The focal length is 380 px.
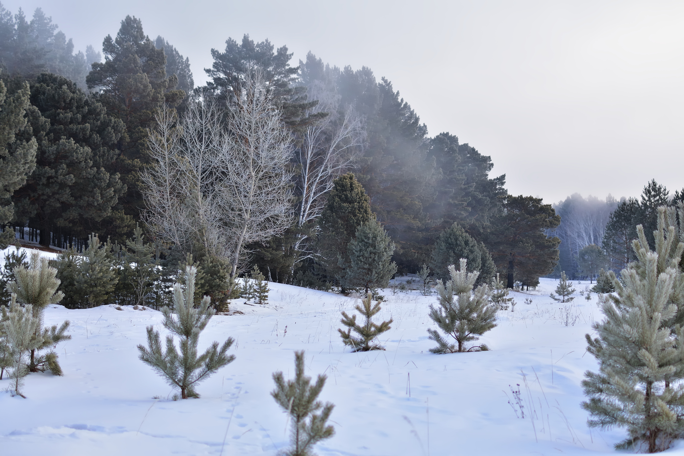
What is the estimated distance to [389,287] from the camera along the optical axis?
22.9 m

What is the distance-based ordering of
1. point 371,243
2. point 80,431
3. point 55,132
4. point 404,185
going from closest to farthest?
point 80,431
point 371,243
point 55,132
point 404,185

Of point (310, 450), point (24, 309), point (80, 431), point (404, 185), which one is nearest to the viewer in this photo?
point (310, 450)

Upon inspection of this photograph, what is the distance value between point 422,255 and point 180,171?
18.4 meters

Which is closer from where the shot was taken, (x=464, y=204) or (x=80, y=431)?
(x=80, y=431)

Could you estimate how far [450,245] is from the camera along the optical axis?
22438mm

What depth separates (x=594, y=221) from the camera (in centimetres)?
5791

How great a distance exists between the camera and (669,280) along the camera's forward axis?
2.62m

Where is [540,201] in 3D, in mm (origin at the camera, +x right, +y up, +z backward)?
(14841, 2000, -28625)

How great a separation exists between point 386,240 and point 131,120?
18945mm

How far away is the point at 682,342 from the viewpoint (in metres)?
2.60

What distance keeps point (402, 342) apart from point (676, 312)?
4211mm

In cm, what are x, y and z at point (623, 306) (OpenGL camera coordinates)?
(235, -65, -319)

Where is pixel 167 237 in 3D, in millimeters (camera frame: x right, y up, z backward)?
(-6982, -361, -15297)

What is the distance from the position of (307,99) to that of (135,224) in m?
13.5

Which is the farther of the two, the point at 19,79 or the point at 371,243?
the point at 19,79

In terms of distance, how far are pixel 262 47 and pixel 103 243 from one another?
53.6 feet

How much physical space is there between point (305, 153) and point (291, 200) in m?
6.01

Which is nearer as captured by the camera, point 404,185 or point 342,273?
point 342,273

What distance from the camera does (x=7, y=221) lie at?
1666cm

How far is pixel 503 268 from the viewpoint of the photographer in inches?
1241

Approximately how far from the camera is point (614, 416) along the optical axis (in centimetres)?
260

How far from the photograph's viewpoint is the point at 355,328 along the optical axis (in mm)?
5680
